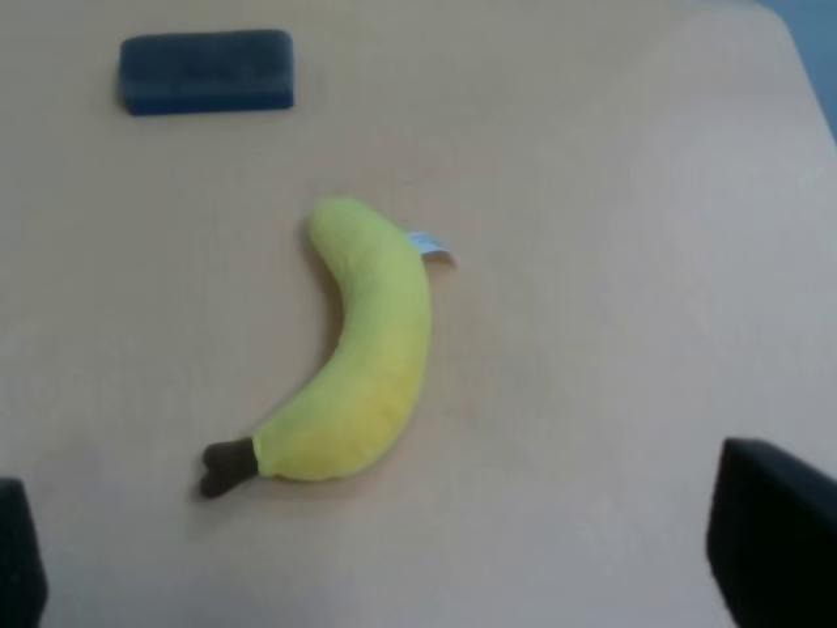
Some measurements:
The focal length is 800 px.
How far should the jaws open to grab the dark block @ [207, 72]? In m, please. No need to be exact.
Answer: 0.05 meters
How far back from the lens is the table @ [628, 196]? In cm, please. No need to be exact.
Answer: 50 centimeters
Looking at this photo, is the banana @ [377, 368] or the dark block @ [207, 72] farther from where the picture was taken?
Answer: the dark block
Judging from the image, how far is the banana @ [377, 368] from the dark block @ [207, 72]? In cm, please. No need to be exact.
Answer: 26 centimeters
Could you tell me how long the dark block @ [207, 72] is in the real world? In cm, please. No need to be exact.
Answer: 11 centimeters
